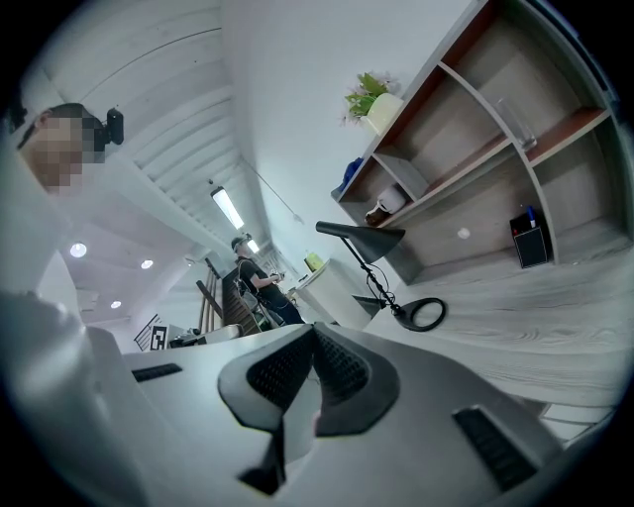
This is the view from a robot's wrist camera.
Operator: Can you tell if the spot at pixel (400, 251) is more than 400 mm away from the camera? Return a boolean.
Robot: true
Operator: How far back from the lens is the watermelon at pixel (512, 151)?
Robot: I can't see the watermelon here.
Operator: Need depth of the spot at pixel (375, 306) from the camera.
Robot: about 1593 mm
